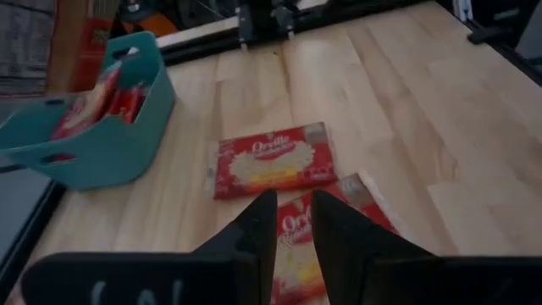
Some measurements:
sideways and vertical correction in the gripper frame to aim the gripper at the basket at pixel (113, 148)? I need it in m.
0.226 meters to the left, 0.063 meters down
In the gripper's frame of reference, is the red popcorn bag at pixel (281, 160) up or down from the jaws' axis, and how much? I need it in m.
0.076 meters down
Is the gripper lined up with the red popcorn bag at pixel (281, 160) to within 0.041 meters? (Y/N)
N
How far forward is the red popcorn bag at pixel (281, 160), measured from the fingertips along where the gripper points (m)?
Approx. 0.244 meters
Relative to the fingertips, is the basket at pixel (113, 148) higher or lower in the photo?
Higher
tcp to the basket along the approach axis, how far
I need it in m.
Approx. 0.253 meters
